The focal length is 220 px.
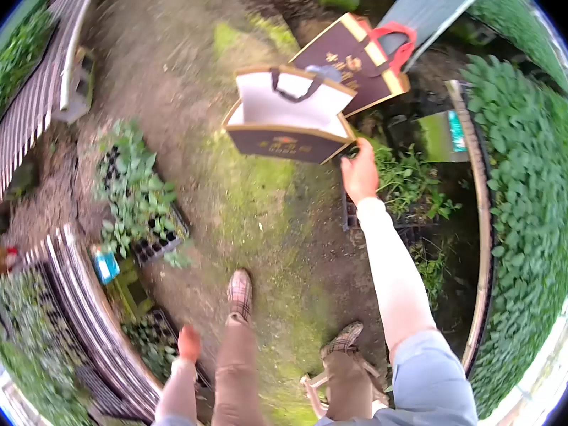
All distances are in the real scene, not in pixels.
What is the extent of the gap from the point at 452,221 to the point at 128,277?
5.205 feet

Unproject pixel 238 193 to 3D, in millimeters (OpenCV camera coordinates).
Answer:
(-167, -71, 794)

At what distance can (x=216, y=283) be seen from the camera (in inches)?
32.00

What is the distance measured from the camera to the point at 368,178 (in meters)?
0.44

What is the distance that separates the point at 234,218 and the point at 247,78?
0.50 meters

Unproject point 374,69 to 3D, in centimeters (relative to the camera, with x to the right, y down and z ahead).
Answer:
(28.7, -45.2, 53.6)

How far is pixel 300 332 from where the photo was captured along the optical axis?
2.824 feet

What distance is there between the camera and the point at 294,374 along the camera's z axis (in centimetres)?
87.8

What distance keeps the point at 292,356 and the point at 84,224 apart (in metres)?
1.36

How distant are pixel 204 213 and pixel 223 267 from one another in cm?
22.3

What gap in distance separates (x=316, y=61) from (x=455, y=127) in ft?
1.77

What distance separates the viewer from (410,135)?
831 mm

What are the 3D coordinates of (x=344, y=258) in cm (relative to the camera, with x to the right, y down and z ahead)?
(24.3, 18.1, 84.4)

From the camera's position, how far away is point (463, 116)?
1.619 ft

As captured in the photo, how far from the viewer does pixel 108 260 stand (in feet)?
1.93

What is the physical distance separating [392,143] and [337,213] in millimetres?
429

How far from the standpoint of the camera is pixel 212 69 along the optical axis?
74.2 cm

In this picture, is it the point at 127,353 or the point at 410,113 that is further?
the point at 410,113

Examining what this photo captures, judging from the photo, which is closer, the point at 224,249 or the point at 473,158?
the point at 473,158

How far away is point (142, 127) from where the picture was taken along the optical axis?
0.75 m
